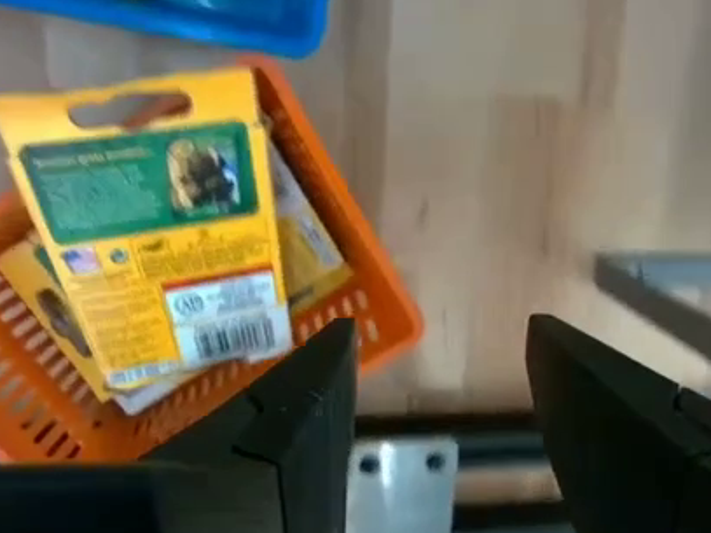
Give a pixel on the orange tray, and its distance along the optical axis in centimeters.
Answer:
(6,394), 21.4 centimeters

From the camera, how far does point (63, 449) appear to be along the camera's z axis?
0.23m

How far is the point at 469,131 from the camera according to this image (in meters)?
0.24

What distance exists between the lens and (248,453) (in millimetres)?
62

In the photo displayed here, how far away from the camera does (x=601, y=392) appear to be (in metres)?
0.07

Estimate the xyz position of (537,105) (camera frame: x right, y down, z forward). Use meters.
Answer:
(0.078, -0.069, 0.239)

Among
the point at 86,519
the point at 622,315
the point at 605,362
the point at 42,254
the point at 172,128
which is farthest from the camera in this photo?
the point at 622,315

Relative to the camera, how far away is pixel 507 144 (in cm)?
24.2

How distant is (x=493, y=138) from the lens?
0.792ft

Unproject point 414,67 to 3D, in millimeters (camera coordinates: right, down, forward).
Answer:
(24, -82, 231)

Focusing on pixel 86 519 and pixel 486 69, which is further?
pixel 486 69

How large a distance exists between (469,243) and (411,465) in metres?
0.10

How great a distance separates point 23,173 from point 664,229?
25.6cm

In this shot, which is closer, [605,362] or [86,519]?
[86,519]

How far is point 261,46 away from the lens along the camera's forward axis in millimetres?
185

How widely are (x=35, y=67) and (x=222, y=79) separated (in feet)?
0.34

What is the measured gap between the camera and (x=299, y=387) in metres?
0.08

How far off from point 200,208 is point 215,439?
0.428 feet
